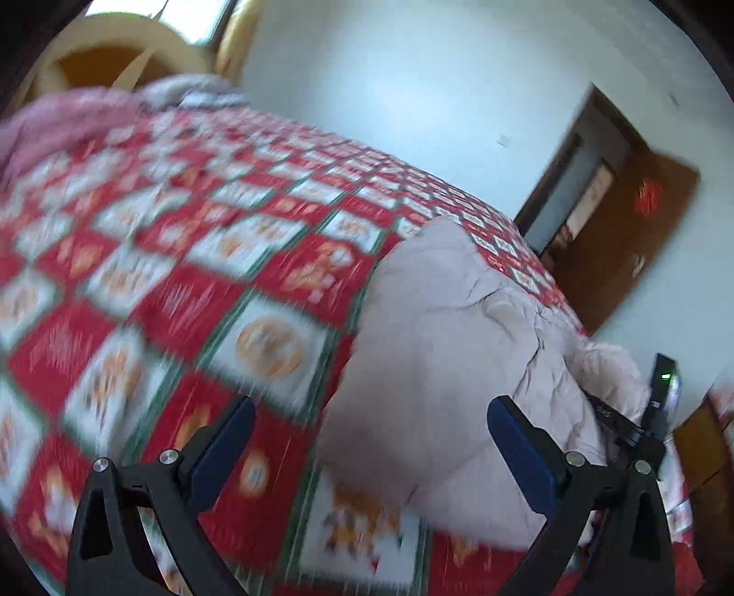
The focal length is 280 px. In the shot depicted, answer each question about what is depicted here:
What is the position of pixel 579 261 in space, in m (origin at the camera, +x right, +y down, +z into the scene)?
(2.016, -0.516, 2.146)

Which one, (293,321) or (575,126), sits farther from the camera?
(575,126)

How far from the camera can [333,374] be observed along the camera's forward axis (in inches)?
8.29

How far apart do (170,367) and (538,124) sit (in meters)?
2.593

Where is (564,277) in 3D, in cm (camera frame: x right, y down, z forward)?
(193.2, -37.7, 231.4)

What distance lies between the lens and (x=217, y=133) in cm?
56.8

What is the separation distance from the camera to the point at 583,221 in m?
3.023

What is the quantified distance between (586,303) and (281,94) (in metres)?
3.093

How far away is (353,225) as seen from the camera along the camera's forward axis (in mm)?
415

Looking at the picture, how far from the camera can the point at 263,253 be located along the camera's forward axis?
0.922ft

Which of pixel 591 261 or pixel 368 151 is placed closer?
pixel 368 151

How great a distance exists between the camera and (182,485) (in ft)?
0.172

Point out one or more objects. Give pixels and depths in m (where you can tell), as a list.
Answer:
- pink blanket (60, 118)
- garment (450, 349)
- bed cover (182, 256): 0.228 m

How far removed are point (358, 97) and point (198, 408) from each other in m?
2.320

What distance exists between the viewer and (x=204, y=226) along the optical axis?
27.3cm

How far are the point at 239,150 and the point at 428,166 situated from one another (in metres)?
1.857

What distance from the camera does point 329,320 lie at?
0.252m

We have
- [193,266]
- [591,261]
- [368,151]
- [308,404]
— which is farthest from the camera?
[591,261]
